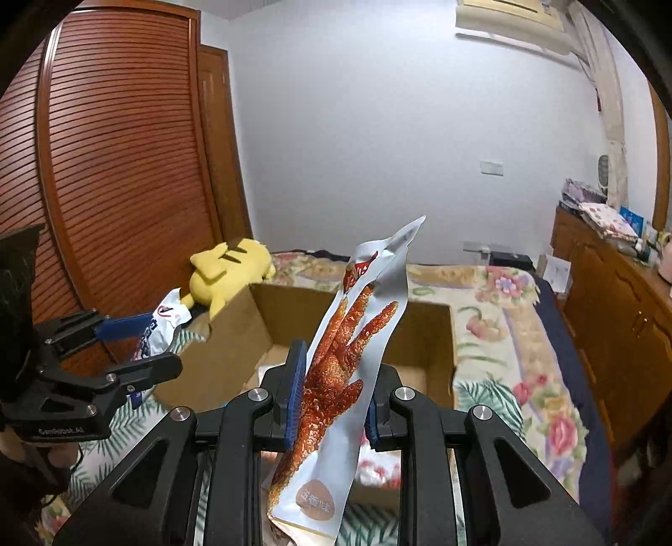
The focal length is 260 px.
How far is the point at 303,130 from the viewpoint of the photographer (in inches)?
65.95

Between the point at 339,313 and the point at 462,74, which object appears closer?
the point at 339,313

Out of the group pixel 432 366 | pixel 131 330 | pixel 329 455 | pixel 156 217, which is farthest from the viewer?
pixel 156 217

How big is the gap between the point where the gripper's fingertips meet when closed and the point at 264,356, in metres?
0.328

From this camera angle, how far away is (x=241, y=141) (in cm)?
184.7

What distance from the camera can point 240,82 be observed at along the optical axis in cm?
155.9

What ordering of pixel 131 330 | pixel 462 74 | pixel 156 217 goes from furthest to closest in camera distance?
pixel 462 74 > pixel 156 217 > pixel 131 330

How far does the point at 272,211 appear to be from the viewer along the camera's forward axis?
2.109 meters

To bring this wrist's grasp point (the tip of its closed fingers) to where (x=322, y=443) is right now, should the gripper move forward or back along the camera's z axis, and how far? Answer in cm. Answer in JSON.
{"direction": "back", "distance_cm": 4.1}

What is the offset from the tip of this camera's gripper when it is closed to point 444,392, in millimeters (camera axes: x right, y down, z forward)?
(120, 82, 103)

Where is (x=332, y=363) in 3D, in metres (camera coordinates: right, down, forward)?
(0.002, 0.034, 0.100)

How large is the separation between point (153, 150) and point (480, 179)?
1.884m

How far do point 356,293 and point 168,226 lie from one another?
98.7cm

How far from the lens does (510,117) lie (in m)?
1.166

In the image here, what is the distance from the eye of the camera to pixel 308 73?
1.422m

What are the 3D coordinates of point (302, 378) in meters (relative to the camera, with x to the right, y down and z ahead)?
(-0.011, 0.040, 0.097)

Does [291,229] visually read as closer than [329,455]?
No

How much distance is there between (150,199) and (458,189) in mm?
1791

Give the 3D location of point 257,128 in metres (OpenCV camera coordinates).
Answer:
(-0.569, -1.190, 1.753)

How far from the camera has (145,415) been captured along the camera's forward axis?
0.986 ft

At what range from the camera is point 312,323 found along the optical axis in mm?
394

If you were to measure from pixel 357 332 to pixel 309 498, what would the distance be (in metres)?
0.071

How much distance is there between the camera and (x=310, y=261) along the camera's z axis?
1.278m

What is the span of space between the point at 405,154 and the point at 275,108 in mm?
1031

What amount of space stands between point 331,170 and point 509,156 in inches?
51.81

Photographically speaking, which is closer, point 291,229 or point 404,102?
point 404,102

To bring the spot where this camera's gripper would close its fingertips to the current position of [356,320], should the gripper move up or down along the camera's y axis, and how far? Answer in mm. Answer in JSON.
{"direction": "up", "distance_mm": 19}
